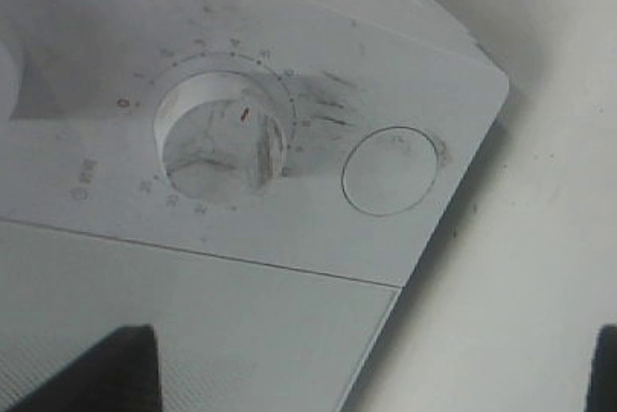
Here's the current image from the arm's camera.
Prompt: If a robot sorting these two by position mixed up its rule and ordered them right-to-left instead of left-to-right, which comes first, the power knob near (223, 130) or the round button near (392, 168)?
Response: the round button

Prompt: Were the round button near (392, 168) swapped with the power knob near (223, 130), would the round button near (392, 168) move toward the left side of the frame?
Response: yes

